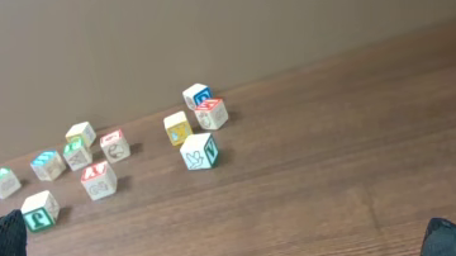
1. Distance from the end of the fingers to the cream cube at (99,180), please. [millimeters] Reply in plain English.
Straight-line range from the fingertips to the cream cube at (99,180): 420 millimeters.
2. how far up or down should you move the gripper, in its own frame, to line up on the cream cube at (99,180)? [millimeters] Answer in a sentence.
The up/down move of the end effector in its own frame that lines it up with the cream cube at (99,180) is 229 millimeters down.
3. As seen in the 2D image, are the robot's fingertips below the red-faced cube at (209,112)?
Yes.
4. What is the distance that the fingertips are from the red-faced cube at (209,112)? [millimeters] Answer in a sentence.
From the fingertips, the distance to the red-faced cube at (209,112) comes to 439 millimeters.
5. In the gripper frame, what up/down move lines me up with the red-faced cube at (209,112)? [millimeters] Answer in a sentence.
The gripper's vertical error to the red-faced cube at (209,112), expressed in its own frame, is 181 millimeters down.
